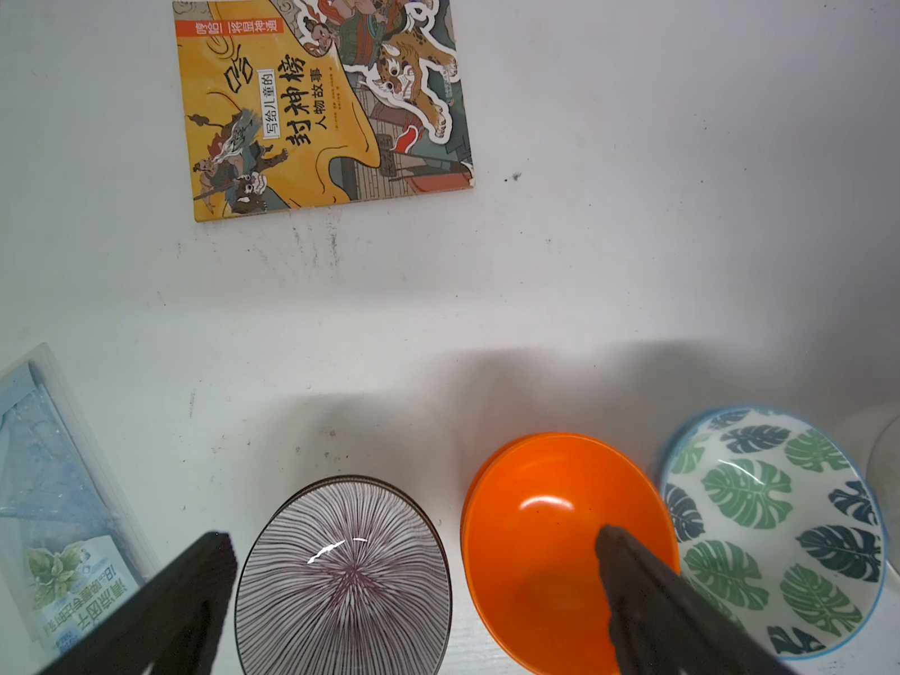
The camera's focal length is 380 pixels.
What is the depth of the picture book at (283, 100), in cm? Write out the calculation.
True size ≈ 23.0 cm
Edge pixels: (184, 112), (460, 81)
Size in pixels = √((460 − 184)² + (112 − 81)²) = 278 px
Depth = focal length × true size ÷ size in pixels = 380 × 23.0 ÷ 278 = 31.4 cm
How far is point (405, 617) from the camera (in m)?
0.23
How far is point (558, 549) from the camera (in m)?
0.25
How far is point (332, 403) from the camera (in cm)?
28.6
